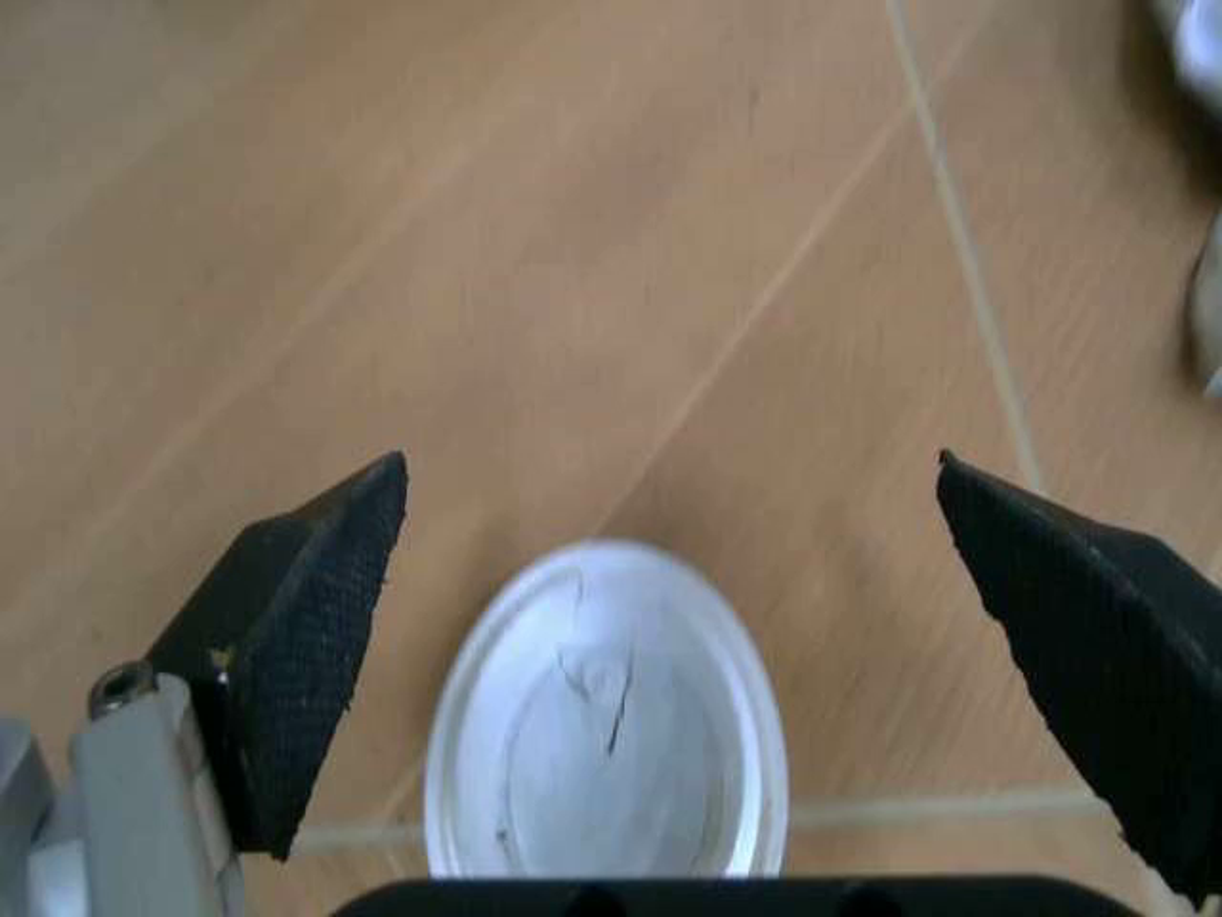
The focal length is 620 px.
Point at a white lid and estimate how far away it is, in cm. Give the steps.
Position in the image: (608, 744)
Edges: (440, 708), (776, 708)
Apparent span = 776 - 440 = 336 px
True span ≈ 10.0 cm
Depth = focal length · true span / apparent span = 620 · 10.0 / 336 = 18.5 cm
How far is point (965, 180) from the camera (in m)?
0.25
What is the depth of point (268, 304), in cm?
26.9
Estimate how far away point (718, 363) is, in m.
0.24
